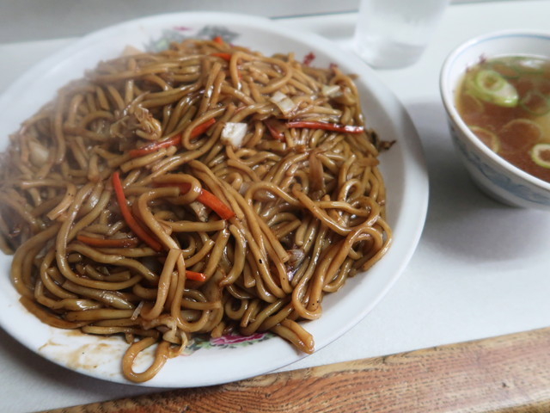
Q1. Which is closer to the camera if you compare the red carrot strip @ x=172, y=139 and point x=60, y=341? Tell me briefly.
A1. The nearer one is point x=60, y=341.

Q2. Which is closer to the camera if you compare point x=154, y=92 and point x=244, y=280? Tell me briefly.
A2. The nearer one is point x=244, y=280.

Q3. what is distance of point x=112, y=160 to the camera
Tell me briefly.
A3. Roughly 296 mm from the viewpoint.

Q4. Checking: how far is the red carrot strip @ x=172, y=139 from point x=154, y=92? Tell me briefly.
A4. The distance is about 40 mm.

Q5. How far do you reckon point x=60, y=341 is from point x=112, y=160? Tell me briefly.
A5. They're about 93 mm apart.

